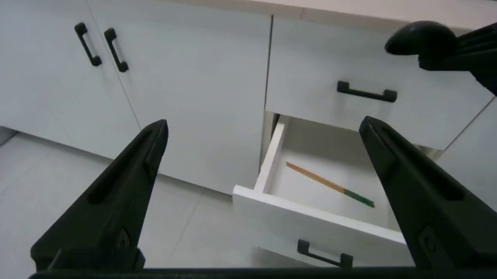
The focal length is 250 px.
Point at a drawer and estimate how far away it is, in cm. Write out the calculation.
Location: (323, 54)
Edges: (270, 59), (483, 107)
Size in pixels = √((483 - 270)² + (107 - 59)²) = 218 px
Real size ≈ 37.7 cm
Distance from the camera = focal length × real size / size in pixels = 250 × 37.7 / 218 = 43.2 cm
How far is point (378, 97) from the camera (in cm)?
45.2
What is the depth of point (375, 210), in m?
0.615
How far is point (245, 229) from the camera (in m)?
0.536
